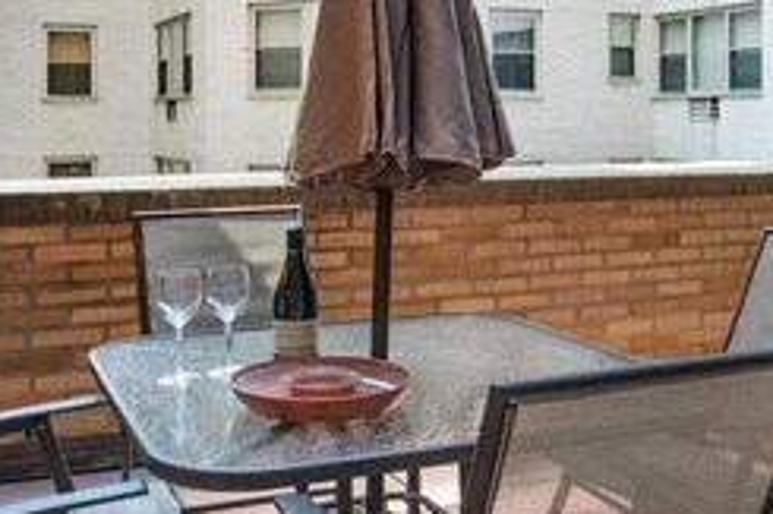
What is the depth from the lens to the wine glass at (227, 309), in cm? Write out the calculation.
Edge pixels: (227, 263), (227, 373)
True size across the line of sight ≈ 26.1 cm
Size in pixels = 373 - 263 = 110 px
Focal length ≈ 1100 px
Distance from the camera = focal length × true size / size in pixels = 1100 × 26.1 / 110 = 261.0 cm
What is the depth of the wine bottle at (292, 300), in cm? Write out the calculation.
Edge pixels: (295, 226), (294, 358)
True size across the line of sight ≈ 31.6 cm
Size in pixels = √((295 - 294)² + (358 - 226)²) = 132 px
Distance from the camera = focal length × true size / size in pixels = 1100 × 31.6 / 132 = 263.3 cm
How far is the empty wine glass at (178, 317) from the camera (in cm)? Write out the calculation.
Edge pixels: (177, 268), (180, 369)
True size across the line of sight ≈ 23.1 cm
Size in pixels = √((180 - 177)² + (369 - 268)²) = 101 px
Distance from the camera = focal length × true size / size in pixels = 1100 × 23.1 / 101 = 251.6 cm
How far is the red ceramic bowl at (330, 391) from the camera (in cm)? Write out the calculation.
Edge pixels: (230, 389), (409, 383)
True size across the line of sight ≈ 36.1 cm
Size in pixels = √((409 - 230)² + (389 - 383)²) = 179 px
Distance from the camera = focal length × true size / size in pixels = 1100 × 36.1 / 179 = 221.8 cm
